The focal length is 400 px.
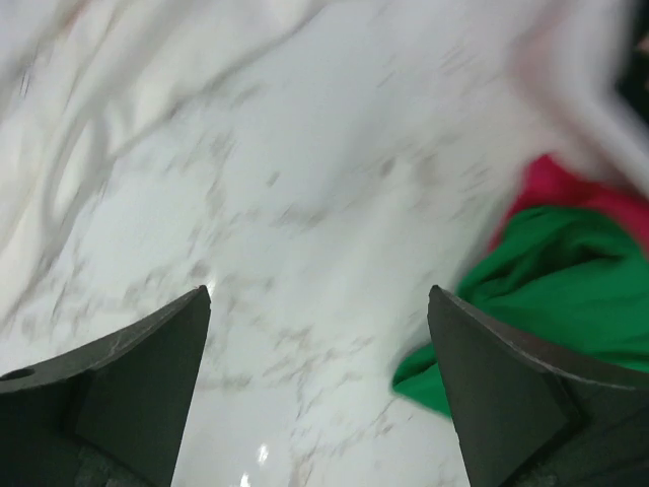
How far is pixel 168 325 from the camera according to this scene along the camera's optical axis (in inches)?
4.37

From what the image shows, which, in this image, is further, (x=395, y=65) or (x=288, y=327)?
(x=288, y=327)

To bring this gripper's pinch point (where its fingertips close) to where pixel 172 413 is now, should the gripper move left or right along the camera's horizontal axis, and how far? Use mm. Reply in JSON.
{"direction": "left", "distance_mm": 41}

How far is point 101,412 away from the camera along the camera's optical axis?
0.08 metres

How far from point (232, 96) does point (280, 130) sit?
0.04m

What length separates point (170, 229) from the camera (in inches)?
10.57

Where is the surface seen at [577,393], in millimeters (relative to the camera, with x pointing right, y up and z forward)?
(41, -24, 63)

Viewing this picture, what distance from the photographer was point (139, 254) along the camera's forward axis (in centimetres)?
27.0

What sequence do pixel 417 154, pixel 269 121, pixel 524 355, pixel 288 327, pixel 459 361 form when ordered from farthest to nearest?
pixel 288 327, pixel 417 154, pixel 269 121, pixel 459 361, pixel 524 355

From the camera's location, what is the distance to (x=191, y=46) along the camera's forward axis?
0.24 m

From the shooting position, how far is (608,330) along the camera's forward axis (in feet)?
0.97

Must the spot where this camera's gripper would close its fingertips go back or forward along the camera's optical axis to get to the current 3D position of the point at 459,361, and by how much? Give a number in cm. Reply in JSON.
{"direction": "back", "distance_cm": 3.2}

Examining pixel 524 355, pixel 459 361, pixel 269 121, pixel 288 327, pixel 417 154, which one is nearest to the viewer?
pixel 524 355

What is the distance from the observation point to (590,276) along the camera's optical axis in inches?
9.75

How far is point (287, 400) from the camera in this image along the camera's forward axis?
1.059 feet

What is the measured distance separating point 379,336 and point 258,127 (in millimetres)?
185

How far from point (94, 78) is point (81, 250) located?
11.0 cm

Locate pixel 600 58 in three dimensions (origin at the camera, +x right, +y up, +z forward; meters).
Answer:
(0.149, 0.100, 0.210)

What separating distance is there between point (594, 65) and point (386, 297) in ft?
0.64

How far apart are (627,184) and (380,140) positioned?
19.0 cm

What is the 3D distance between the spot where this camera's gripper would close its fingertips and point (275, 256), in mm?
142

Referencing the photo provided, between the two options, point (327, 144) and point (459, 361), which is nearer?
point (459, 361)

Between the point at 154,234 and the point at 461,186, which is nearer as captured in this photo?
the point at 154,234

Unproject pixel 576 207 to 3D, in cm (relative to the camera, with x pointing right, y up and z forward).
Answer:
(18.4, 2.7, 28.5)

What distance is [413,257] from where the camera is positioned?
0.30m

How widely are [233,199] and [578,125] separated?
0.853 feet

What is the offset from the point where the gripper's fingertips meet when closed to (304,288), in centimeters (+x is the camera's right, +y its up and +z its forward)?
(-1.2, -1.2, 14.9)
